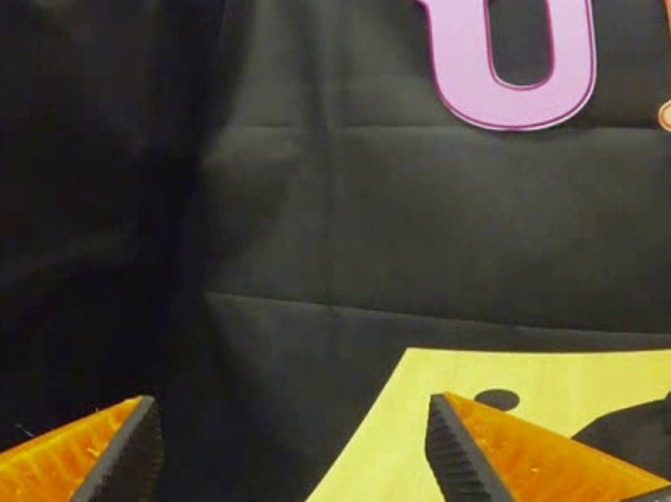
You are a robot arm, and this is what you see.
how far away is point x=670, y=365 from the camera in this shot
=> Depth: 54.9 centimeters.
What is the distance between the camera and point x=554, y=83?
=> Point x=554, y=83 sits about 71.1 centimeters away.
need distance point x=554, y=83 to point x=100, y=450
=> Close to 78.2 centimeters.
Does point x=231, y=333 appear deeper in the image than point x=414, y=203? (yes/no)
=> Yes.
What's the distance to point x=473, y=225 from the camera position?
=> Approximately 82.2 centimeters.
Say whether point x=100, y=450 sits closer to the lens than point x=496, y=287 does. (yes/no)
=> Yes.
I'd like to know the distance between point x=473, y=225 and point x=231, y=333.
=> Just about 52.8 centimeters.
